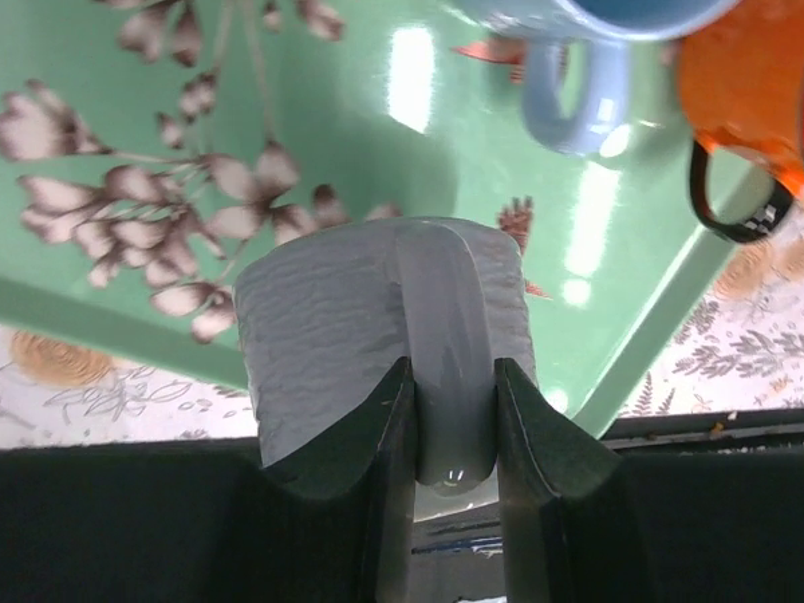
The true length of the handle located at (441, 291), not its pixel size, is 6 cm.
